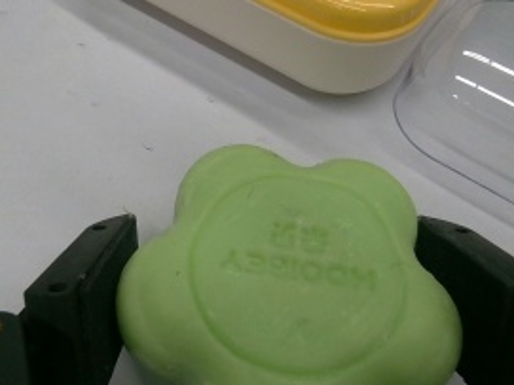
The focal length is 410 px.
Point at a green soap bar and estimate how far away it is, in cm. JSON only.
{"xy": [287, 311], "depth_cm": 6.0}
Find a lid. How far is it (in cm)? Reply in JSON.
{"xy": [365, 21], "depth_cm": 10.6}
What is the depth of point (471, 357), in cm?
7.4
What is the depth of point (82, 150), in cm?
12.5
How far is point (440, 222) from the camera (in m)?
0.09
